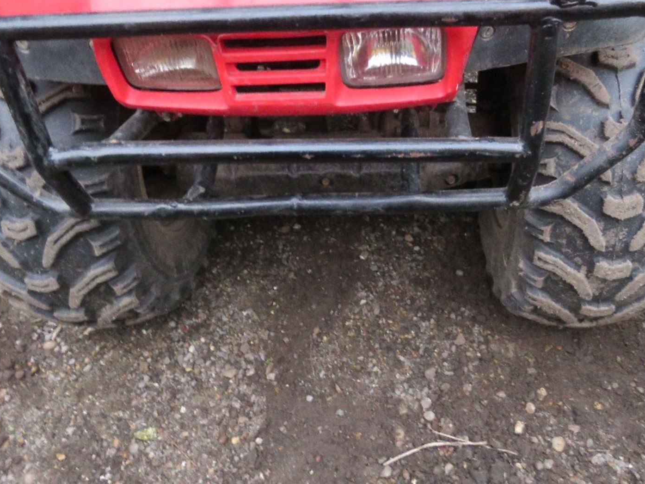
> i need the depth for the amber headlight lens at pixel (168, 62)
The camera sees the amber headlight lens at pixel (168, 62) at a depth of 1.14 meters.
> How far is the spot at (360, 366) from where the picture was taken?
The spot at (360, 366) has a depth from the camera of 1.58 meters.
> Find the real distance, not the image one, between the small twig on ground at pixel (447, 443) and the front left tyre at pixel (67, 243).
The distance of the small twig on ground at pixel (447, 443) from the front left tyre at pixel (67, 243) is about 0.64 meters.
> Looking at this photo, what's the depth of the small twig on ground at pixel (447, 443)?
The small twig on ground at pixel (447, 443) appears at a camera distance of 1.45 meters.
